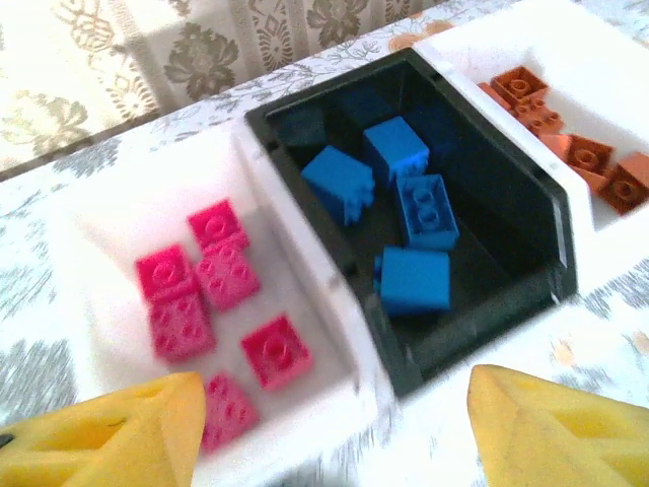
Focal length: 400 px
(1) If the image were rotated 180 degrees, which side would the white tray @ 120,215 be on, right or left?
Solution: Right
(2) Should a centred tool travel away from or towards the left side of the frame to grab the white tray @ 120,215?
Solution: Towards
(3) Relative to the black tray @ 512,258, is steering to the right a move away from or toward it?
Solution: Toward
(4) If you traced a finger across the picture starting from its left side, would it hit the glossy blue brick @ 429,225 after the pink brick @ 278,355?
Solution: Yes
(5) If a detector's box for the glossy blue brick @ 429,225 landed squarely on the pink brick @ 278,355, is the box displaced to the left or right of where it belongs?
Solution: Left
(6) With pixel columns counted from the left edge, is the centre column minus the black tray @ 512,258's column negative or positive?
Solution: Negative
